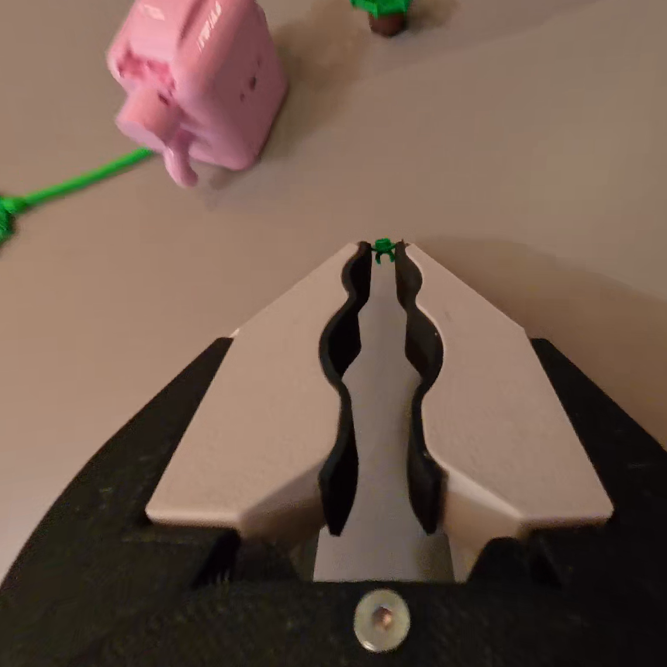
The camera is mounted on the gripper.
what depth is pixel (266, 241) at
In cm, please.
18.1 cm
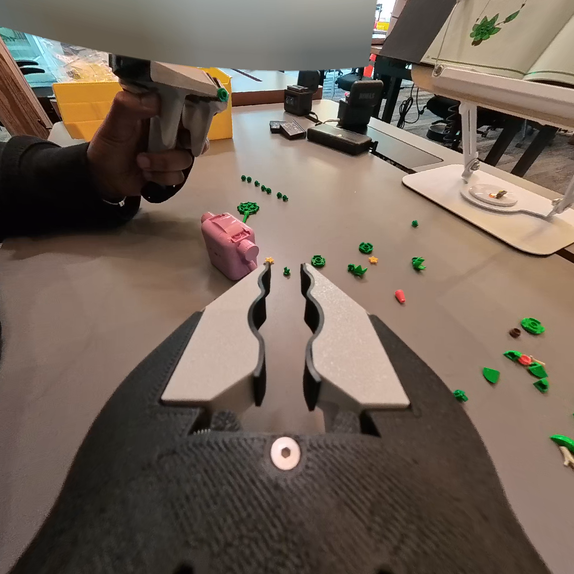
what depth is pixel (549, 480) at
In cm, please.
14.3 cm
